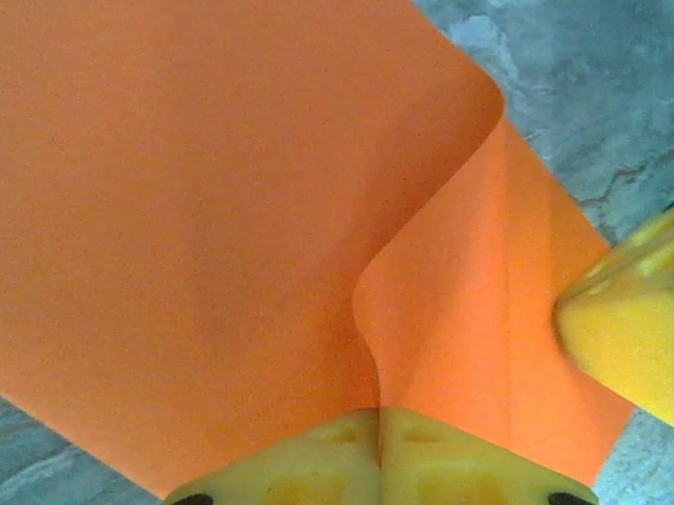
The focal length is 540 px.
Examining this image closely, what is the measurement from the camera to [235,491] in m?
0.066

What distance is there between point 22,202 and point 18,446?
1.45 inches

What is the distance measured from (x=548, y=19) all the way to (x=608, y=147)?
0.034 m

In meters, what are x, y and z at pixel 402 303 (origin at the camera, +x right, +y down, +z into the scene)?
(0.013, 0.010, 0.105)

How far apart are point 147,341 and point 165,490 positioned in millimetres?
25

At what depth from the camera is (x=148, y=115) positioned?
89 mm

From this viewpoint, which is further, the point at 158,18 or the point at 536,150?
the point at 536,150

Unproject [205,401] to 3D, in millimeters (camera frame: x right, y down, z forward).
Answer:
(-22, 25, 93)

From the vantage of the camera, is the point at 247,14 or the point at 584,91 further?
the point at 584,91

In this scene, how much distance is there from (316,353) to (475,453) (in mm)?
37

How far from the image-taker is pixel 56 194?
84 millimetres

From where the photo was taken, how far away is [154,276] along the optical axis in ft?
0.294

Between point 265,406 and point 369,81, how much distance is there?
0.064m

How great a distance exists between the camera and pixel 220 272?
0.094m

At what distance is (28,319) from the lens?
0.083 meters

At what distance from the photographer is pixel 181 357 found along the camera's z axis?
92 millimetres

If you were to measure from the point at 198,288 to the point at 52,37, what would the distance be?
1.77 inches

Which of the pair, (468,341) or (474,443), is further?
(468,341)

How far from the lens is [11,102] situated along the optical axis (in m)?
0.082

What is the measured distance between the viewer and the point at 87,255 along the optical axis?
0.282 feet

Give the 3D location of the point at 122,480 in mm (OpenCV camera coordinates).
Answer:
(-35, 37, 90)

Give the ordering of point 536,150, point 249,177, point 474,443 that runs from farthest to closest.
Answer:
point 536,150 > point 249,177 > point 474,443

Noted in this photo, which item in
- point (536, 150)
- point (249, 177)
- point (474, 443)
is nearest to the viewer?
point (474, 443)
